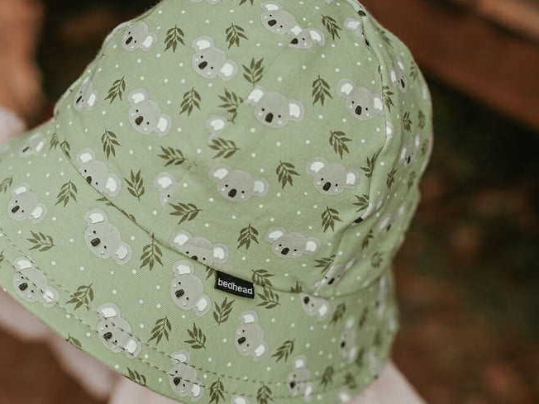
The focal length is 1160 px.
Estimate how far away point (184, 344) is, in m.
0.56
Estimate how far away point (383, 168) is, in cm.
53.9
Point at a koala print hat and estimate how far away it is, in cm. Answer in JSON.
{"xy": [221, 196], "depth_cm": 53.3}
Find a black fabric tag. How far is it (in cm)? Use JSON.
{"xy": [234, 285], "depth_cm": 55.4}
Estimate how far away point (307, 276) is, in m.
0.56
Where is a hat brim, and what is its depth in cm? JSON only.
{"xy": [145, 304], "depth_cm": 55.3}
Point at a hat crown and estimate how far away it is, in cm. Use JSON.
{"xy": [256, 130], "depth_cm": 52.0}
